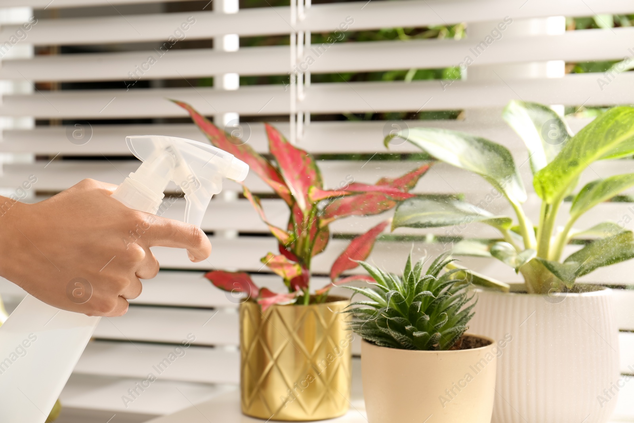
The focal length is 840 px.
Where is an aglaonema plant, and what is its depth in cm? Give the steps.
Position in the image: (304, 214)
Endpoints: (172, 100), (368, 277)
Span in the image = sqrt((368 - 172)^2 + (277 - 100)^2) = 264 px
True span: about 24.8 cm
Distance from the camera = focal length * true span / span in the image = 840 * 24.8 / 264 = 78.9 cm
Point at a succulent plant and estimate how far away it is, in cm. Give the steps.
Position in the image: (413, 306)
Endpoints: (348, 311), (474, 301)
Span in the image = sqrt((474 - 348)^2 + (311 - 301)^2) = 126 px
True span: about 10.4 cm
Distance from the camera = focal length * true span / span in the image = 840 * 10.4 / 126 = 69.3 cm
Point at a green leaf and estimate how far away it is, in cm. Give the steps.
Position in the image: (471, 156)
Endpoints: (409, 129), (526, 191)
Span in the image = sqrt((526 - 409)^2 + (191 - 129)^2) = 132 px
True span: about 12.0 cm
Distance from the camera = focal length * true span / span in the image = 840 * 12.0 / 132 = 76.4 cm
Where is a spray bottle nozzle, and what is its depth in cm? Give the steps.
Position in the image: (179, 169)
Endpoints: (126, 178), (248, 169)
Span in the image = sqrt((248 - 126)^2 + (178 - 169)^2) = 122 px
True span: about 10.0 cm
Distance from the camera = focal length * true span / span in the image = 840 * 10.0 / 122 = 68.9 cm
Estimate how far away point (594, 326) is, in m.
0.73
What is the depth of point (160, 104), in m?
0.98
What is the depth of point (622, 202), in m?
0.77
